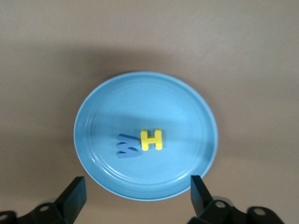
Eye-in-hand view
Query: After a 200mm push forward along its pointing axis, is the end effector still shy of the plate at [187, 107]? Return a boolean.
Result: false
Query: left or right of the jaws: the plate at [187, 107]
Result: right
